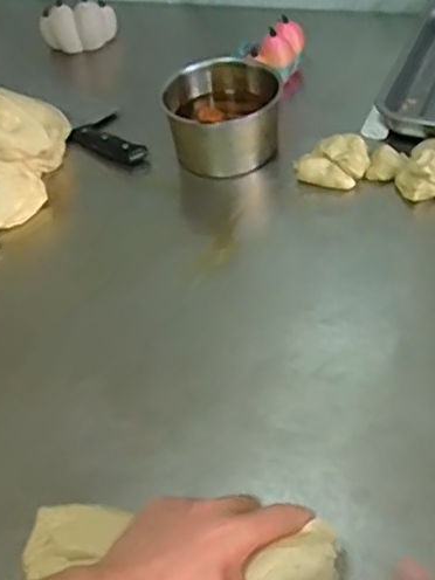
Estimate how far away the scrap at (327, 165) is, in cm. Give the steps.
Edges: (293, 164), (370, 164)
Actual span ≈ 9.7 cm
Apparent span = 370 - 293 = 77 px
Focal length ≈ 710 px
Depth = focal length · actual span / apparent span = 710 · 9.7 / 77 = 89.4 cm
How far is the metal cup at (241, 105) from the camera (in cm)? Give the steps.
Edges: (222, 56), (222, 178)
Actual span ≈ 16.3 cm
Apparent span = 178 - 56 = 122 px
Depth = focal length · actual span / apparent span = 710 · 16.3 / 122 = 94.9 cm
